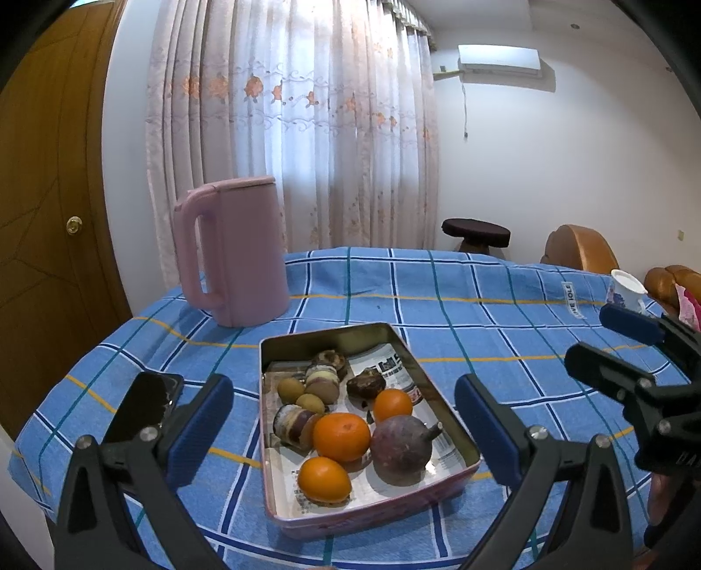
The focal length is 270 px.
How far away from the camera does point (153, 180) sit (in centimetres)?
61.4

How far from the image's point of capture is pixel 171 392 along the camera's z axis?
0.790 ft

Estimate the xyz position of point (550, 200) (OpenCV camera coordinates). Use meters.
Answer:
(1.918, -0.918, 1.798)

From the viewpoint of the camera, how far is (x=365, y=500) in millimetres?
160

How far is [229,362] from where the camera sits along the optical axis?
30.4 centimetres

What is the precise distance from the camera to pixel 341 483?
15.3cm

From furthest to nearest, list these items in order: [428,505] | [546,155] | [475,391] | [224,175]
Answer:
[546,155], [224,175], [428,505], [475,391]

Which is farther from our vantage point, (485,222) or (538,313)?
(485,222)

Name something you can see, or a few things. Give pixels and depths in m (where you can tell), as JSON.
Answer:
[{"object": "pink plastic lidded jug", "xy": [232, 252], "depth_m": 0.339}, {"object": "black phone", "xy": [146, 405], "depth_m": 0.219}, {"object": "blue checked tablecloth", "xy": [504, 315], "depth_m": 0.390}, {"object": "shallow rectangular metal tin", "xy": [447, 421]}]

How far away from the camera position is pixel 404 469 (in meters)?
0.159

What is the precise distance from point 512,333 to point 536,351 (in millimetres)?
54

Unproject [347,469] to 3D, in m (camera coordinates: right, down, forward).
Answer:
(0.003, 0.137, 0.186)

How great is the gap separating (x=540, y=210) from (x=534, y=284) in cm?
223.0

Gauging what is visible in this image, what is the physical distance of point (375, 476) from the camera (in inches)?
7.07

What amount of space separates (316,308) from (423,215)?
2.099 meters

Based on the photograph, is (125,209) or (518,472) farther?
(125,209)

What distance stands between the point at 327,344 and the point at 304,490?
17.3 centimetres

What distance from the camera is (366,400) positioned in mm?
249
